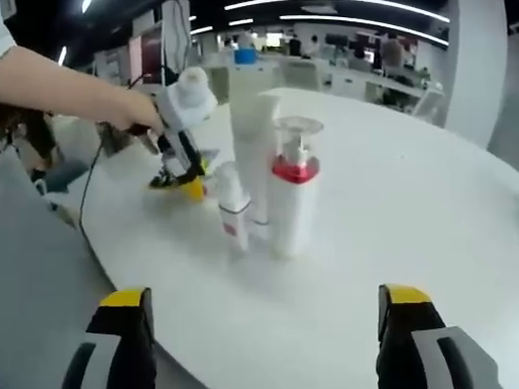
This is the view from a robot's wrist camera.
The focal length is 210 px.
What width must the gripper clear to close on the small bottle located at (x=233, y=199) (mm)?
33
